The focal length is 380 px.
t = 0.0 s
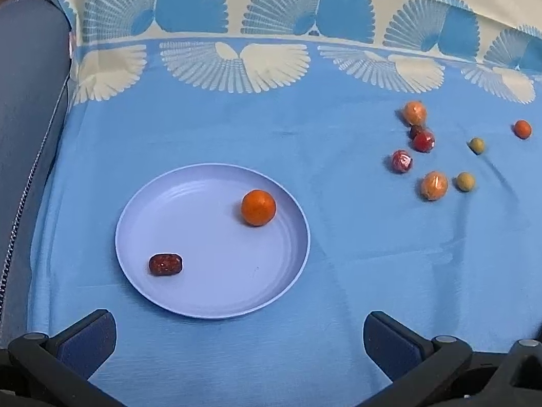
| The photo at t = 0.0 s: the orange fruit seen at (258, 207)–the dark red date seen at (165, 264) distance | 0.115 metres. |
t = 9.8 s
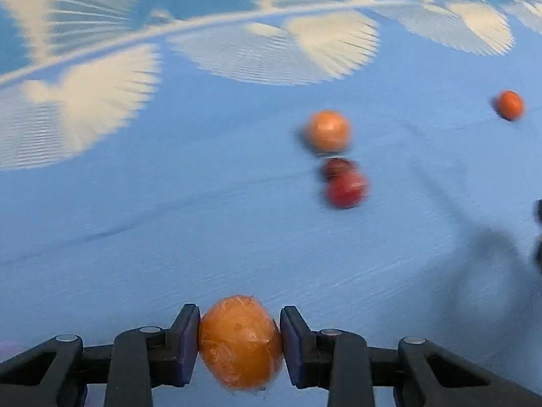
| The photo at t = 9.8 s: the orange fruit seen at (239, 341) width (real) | 0.030 metres. |
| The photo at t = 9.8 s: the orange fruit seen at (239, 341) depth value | 0.127 metres. |
